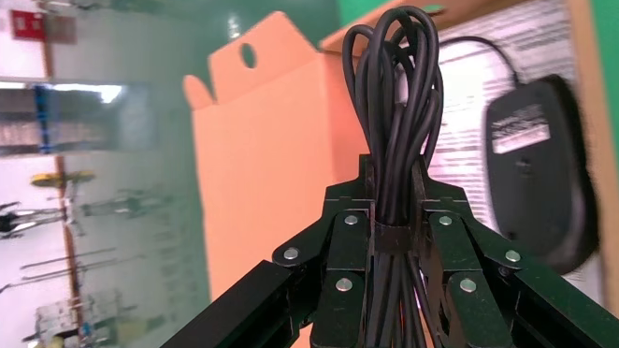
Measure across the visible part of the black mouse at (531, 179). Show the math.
Real span ≈ 5.2 cm
Edge pixels: (488, 187), (586, 169)
Span in pixels = √((586 − 488)² + (187 − 169)²) = 100 px
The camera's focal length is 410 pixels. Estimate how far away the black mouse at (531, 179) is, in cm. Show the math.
Depth = focal length × real span / span in pixels = 410 × 5.2 / 100 = 21.3 cm
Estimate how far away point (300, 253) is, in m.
0.109
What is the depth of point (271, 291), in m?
0.094
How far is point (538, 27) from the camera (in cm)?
22.0
